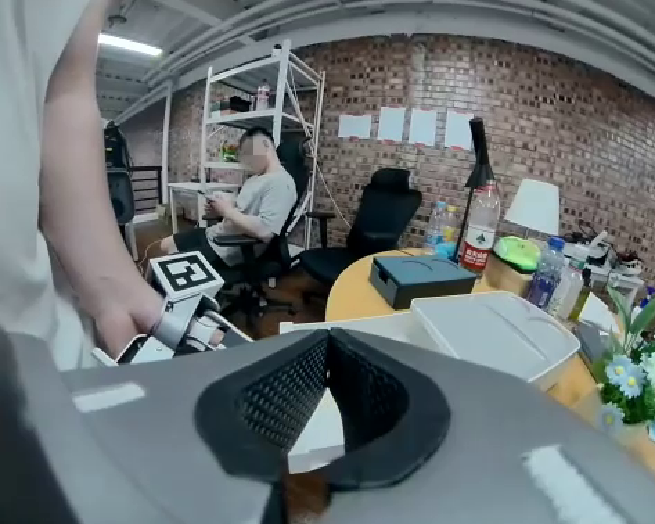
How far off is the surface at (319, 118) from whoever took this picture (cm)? 163.7 cm.
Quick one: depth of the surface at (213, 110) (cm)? 147.5 cm.
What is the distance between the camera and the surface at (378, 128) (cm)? 150.8 cm.
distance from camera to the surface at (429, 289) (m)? 0.457 m.
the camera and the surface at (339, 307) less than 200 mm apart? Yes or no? No.
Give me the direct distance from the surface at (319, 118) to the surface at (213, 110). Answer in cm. 100.7 cm.
